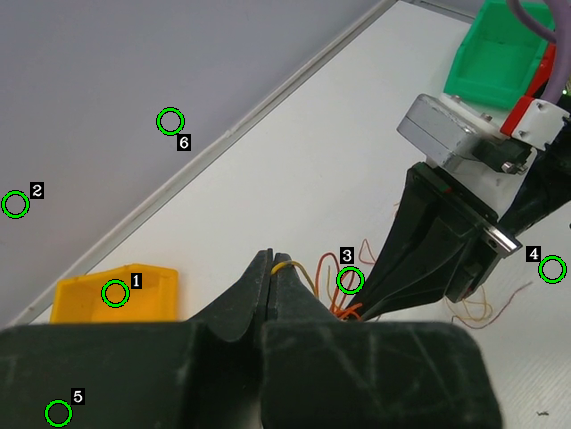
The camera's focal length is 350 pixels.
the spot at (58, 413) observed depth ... 2.9 centimetres
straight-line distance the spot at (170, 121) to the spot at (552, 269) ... 63.8 centimetres
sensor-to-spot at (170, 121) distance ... 62.7 centimetres
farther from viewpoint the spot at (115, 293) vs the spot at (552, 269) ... the spot at (115, 293)
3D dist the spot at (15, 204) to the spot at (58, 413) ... 63.9 centimetres
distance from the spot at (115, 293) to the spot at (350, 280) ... 39.6 centimetres
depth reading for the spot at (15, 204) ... 52.7 centimetres
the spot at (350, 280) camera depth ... 52.0 centimetres
